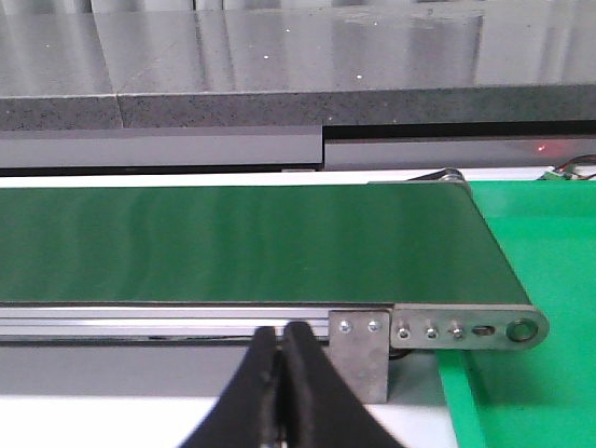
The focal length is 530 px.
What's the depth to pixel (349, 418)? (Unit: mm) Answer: around 78 millimeters
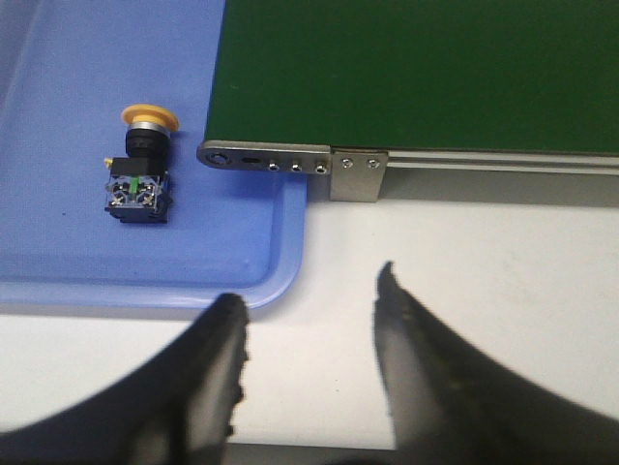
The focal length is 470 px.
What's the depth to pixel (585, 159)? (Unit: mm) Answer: around 277 millimeters
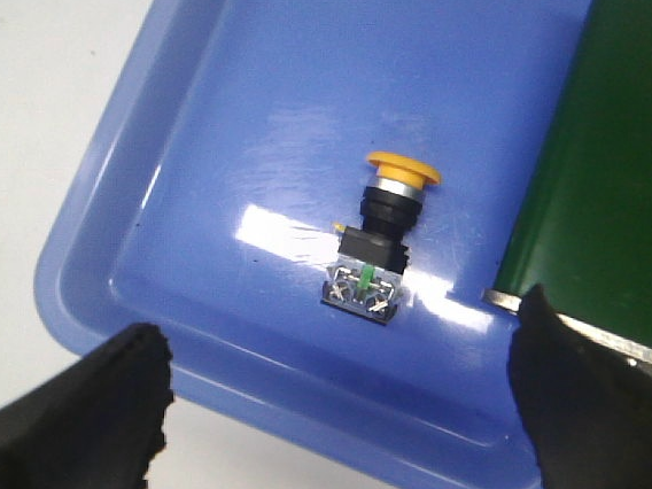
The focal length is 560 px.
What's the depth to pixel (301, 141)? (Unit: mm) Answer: around 297 millimeters
